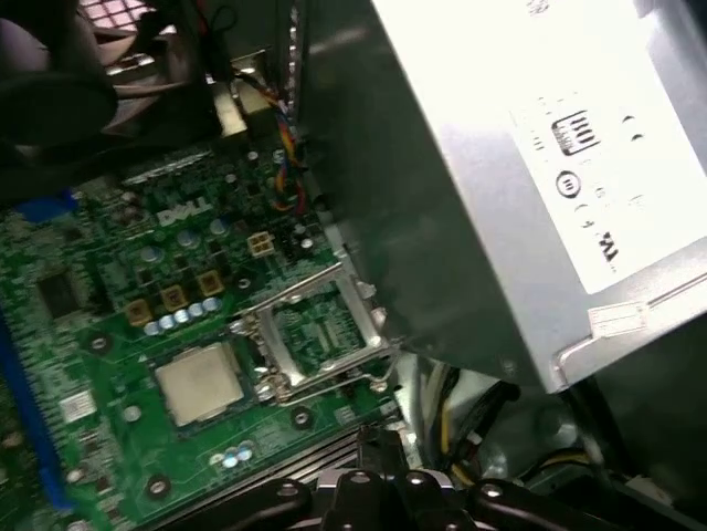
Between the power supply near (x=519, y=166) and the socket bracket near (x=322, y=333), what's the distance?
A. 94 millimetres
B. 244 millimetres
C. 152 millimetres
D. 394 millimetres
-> C
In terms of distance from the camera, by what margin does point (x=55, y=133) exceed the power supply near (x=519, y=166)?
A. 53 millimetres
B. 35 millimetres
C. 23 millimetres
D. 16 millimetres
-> B
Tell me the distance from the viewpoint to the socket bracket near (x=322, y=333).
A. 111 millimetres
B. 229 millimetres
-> B
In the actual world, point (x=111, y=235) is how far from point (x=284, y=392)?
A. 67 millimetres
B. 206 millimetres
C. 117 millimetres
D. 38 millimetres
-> C
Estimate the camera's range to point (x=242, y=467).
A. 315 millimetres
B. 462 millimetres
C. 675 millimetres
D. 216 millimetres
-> D
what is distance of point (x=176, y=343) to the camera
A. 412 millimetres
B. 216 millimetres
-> B
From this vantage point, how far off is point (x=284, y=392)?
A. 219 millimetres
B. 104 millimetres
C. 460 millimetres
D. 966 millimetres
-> A
